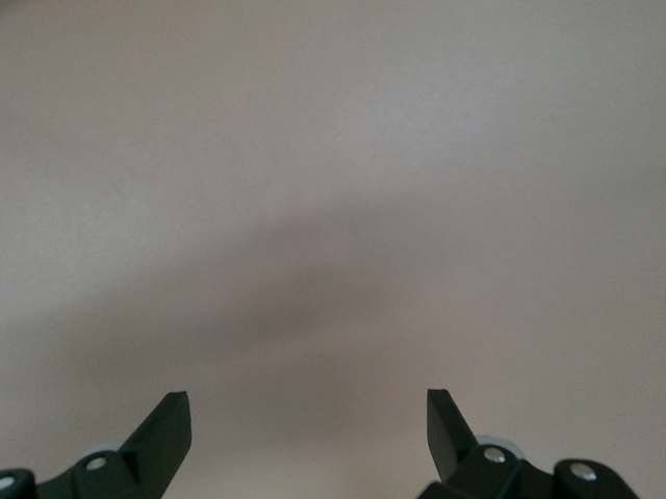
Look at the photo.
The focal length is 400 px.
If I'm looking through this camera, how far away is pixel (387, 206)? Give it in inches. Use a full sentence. In this image, the depth of pixel (387, 206) is roughly 19.6 inches.
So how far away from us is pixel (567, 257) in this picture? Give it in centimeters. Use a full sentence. The range from the camera to pixel (567, 257) is 49.0 centimeters.
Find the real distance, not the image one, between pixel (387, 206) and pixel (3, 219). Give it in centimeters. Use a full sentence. Measured point to point, pixel (387, 206) and pixel (3, 219) are 52.9 centimeters apart.
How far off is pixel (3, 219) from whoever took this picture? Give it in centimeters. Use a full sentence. The distance from the camera to pixel (3, 219) is 55.5 centimeters.
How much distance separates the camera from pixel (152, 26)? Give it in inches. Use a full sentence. Pixel (152, 26) has a depth from the camera of 18.7 inches.
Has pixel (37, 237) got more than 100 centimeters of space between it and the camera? no
